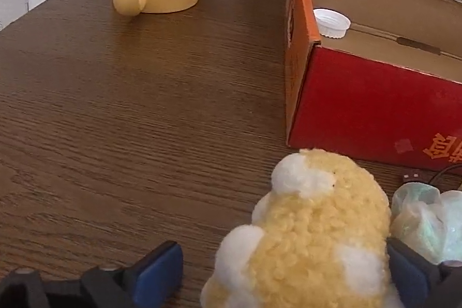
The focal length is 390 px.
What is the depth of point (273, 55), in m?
0.325
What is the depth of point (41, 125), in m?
0.206
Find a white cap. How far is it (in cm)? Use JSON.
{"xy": [332, 24], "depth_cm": 36.7}
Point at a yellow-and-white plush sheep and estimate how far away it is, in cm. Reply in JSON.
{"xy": [310, 262], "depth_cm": 11.0}
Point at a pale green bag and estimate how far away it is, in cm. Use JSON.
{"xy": [444, 225], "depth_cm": 13.6}
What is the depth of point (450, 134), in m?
0.223
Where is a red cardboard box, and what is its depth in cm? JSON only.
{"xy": [438, 121], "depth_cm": 21.6}
